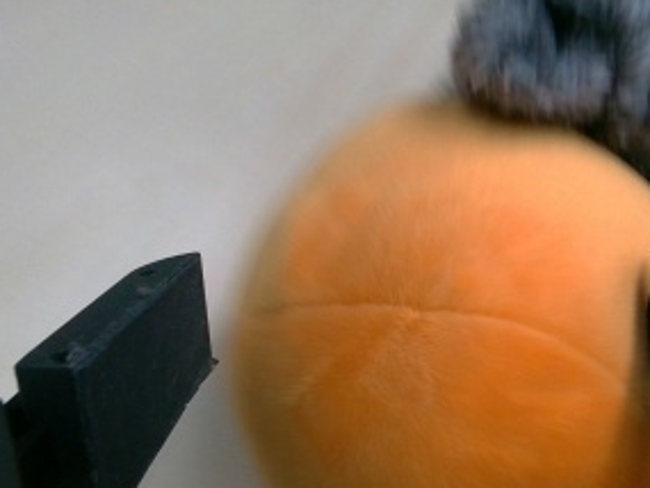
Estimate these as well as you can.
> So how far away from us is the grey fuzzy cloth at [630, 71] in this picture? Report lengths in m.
0.103 meters
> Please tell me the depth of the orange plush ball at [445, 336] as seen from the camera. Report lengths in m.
0.084 meters
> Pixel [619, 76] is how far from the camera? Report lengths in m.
0.104 meters
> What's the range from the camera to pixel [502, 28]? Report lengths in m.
0.104 meters
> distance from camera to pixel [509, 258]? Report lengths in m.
0.087 meters
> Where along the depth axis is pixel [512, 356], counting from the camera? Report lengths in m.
0.082 meters
